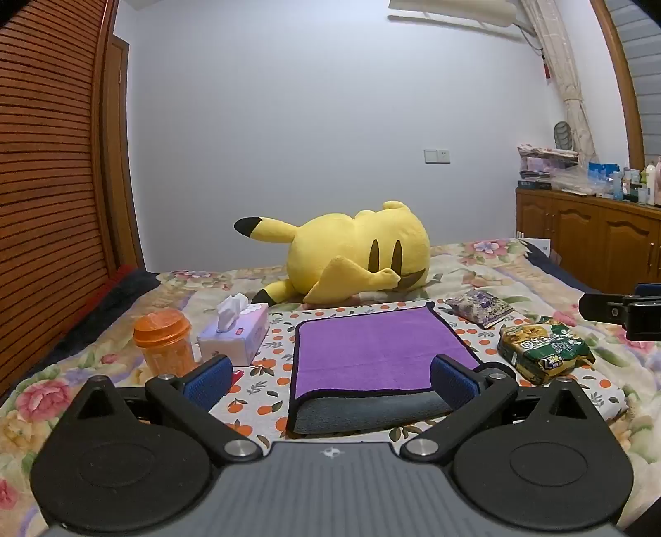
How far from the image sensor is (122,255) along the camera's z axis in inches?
33.96

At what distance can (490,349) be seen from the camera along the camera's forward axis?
47.3 centimetres

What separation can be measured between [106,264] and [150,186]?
1.157 m

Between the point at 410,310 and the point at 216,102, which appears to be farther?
the point at 216,102

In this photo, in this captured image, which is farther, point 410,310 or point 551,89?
point 551,89

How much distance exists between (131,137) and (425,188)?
1.978 meters

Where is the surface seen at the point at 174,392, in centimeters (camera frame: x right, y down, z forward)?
(-5.0, 3.3, 8.3)

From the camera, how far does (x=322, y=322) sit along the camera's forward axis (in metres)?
0.636

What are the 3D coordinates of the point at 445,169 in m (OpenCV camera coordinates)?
(0.702, -0.733, 1.746)

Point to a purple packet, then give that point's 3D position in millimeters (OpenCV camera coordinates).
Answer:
(481, 308), at (303, 44, 578)

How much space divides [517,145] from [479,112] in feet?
1.167

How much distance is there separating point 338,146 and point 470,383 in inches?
71.11

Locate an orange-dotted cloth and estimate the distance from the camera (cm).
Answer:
[273,351], 54.3 cm

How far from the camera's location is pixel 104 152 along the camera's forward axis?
0.729 meters

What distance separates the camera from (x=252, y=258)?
1.874 meters

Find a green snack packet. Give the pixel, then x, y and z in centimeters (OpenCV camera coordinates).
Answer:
(541, 349), at (31.4, 9.5, 38.1)

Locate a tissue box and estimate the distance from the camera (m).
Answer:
[236,335], 0.487 m

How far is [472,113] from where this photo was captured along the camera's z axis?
1625mm

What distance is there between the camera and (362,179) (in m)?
1.753

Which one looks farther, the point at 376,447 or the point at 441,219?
the point at 441,219

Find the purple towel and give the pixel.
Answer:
[372,351]

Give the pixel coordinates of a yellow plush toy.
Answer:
(351, 252)

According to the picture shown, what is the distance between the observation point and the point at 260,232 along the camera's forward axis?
0.773m
